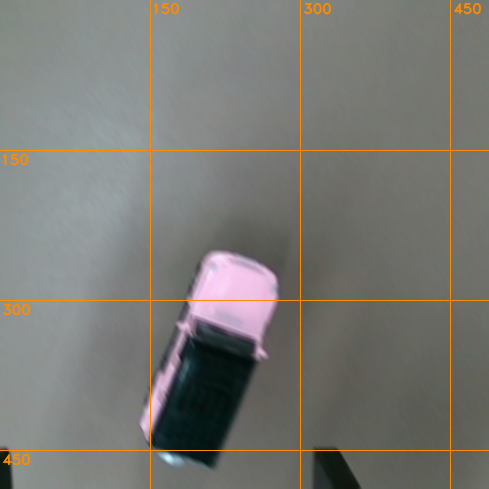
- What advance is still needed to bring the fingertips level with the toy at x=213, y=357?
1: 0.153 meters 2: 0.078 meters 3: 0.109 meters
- 3: 0.109 meters
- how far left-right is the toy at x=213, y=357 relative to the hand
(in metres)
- Right: 0.020 meters
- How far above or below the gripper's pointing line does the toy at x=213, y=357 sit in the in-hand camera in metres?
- Up: 0.004 meters
